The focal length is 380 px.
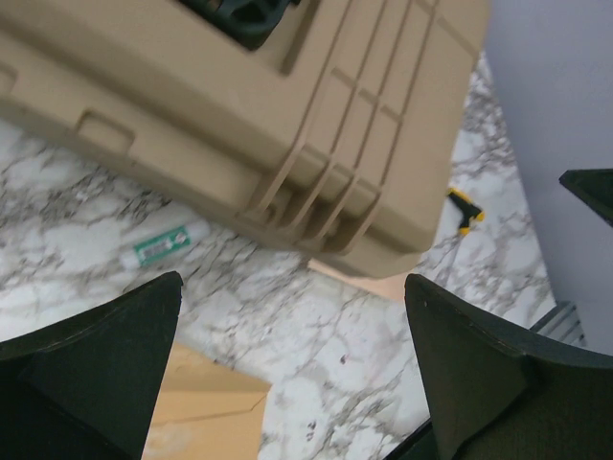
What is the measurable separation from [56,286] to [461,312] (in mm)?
326

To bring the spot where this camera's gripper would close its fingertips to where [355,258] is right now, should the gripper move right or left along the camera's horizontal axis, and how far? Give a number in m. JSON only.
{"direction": "right", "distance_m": 0.035}

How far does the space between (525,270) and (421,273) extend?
9.83 inches

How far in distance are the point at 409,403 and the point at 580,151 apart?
0.481m

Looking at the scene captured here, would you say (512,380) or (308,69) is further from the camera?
(308,69)

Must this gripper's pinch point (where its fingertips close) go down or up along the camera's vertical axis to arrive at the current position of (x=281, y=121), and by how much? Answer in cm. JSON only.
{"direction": "up", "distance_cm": 7.2}

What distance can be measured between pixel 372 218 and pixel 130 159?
126 millimetres

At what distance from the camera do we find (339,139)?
192mm

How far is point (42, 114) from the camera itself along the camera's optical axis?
16.1cm

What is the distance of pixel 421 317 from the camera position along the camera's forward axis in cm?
12.8

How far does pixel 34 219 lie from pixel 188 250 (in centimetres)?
12.7

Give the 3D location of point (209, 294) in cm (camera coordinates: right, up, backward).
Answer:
(-9.9, -5.9, -37.1)

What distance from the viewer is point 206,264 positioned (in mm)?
372

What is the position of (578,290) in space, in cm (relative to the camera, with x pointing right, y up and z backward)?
(49.1, -10.2, -67.7)

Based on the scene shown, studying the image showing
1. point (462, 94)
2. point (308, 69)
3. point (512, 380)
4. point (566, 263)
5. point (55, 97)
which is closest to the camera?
point (512, 380)

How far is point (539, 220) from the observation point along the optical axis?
67.9cm

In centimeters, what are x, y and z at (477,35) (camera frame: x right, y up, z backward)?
(12.0, 14.2, -26.5)

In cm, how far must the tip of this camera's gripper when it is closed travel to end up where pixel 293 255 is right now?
27.2

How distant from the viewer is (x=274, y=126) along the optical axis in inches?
6.91

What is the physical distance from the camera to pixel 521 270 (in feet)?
2.086

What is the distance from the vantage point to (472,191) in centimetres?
58.8

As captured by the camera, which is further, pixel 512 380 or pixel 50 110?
pixel 50 110

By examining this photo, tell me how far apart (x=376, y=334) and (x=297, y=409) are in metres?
0.133

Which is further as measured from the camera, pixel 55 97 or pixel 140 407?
pixel 55 97

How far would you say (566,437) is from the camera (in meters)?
0.061

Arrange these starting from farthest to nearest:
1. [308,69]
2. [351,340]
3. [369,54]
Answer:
[351,340] > [369,54] > [308,69]

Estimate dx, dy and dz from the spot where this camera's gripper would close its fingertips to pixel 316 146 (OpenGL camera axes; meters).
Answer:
(0.010, 0.062, -0.035)
